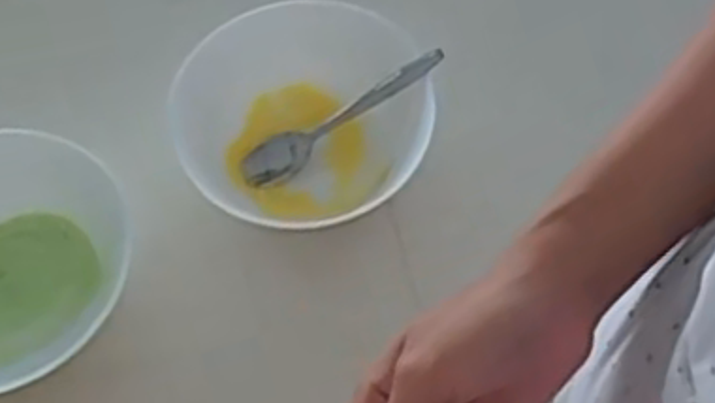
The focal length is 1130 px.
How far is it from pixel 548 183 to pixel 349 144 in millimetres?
160

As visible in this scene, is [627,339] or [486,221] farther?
[486,221]

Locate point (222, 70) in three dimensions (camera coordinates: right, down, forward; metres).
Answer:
(-0.078, -0.076, 0.664)

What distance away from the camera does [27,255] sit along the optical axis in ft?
2.10

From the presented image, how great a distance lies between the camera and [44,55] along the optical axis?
2.364 ft

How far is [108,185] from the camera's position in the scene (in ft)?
2.06

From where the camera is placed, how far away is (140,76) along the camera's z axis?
72.5cm

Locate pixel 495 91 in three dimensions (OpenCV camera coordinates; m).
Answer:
(0.092, -0.073, 0.742)

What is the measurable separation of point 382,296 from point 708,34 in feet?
1.01

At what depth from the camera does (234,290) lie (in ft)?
2.14

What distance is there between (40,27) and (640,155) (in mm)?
436

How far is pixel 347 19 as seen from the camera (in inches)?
26.99

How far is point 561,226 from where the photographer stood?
415mm

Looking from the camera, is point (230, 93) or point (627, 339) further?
point (230, 93)

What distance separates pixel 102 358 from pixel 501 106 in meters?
0.30

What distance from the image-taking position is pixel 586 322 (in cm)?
41.8

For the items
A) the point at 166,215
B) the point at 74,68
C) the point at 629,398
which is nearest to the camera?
the point at 629,398

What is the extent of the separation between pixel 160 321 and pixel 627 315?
282mm

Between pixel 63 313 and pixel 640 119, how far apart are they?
0.34m

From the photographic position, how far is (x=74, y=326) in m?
0.61

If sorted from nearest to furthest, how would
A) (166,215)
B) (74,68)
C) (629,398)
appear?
(629,398)
(166,215)
(74,68)

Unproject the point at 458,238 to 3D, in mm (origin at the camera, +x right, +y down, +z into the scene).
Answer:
(64, 23, 718)

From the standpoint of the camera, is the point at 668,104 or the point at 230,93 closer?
the point at 668,104
